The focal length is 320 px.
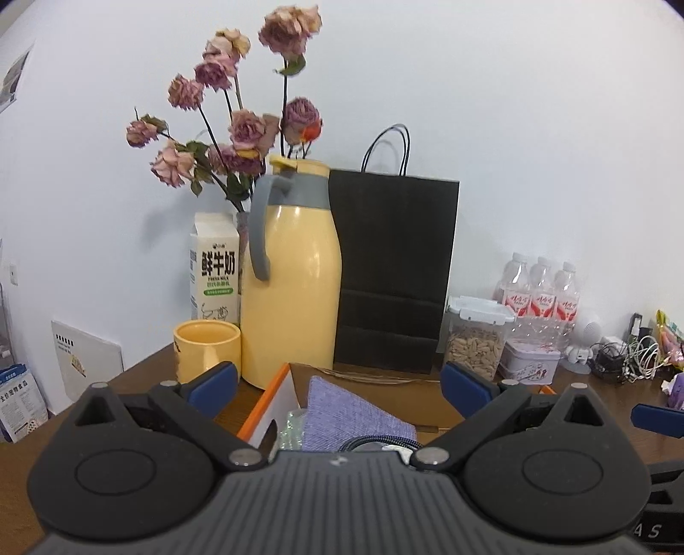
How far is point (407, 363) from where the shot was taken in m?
0.532

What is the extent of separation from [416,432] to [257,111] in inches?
26.42

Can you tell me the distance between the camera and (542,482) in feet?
0.140

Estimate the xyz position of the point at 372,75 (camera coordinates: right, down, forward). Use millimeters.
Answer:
(68, -437, 560)

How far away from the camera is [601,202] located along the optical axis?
0.530 metres

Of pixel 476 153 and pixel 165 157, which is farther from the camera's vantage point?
pixel 476 153

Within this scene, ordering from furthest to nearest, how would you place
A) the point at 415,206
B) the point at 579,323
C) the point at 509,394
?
the point at 579,323 → the point at 415,206 → the point at 509,394

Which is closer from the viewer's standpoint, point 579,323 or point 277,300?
point 277,300

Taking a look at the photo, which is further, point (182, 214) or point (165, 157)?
point (182, 214)

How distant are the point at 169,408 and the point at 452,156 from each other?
0.637 metres

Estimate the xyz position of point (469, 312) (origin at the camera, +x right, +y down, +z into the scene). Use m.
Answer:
(0.208, 0.043, 0.481)

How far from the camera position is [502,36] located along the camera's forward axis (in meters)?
0.488

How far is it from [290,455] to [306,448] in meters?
0.202

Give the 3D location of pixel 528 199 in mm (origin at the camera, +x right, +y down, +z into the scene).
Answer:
(392, -178, 562)

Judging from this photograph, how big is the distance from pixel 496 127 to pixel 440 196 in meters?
0.254

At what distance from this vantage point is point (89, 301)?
30.16 inches

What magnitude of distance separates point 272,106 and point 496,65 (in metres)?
0.504

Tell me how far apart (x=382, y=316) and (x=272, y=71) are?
0.573m

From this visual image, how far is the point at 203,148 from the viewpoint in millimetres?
508

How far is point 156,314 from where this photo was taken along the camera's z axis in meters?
0.729

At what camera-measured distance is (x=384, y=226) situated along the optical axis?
515mm

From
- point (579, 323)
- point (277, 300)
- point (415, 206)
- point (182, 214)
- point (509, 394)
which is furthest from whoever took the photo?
point (182, 214)

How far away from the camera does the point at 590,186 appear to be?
0.529m
